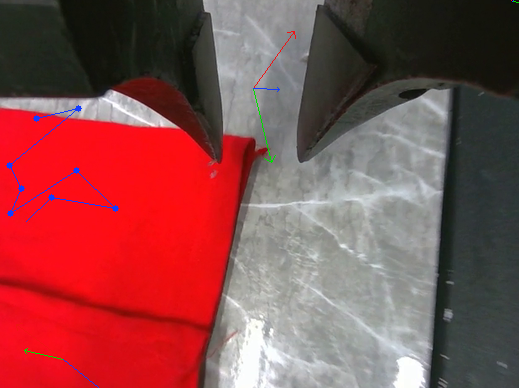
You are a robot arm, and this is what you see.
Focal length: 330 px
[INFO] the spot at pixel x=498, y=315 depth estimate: 131 millimeters.
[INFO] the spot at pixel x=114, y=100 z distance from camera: 214 millimeters.
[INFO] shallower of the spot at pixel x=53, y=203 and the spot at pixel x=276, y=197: The spot at pixel x=276, y=197.
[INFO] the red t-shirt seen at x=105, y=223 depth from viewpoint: 185 millimeters.
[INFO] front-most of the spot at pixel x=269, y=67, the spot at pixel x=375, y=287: The spot at pixel x=375, y=287.
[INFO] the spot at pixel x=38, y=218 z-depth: 196 millimeters.
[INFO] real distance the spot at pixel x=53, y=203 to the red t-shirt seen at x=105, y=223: 41 millimeters.
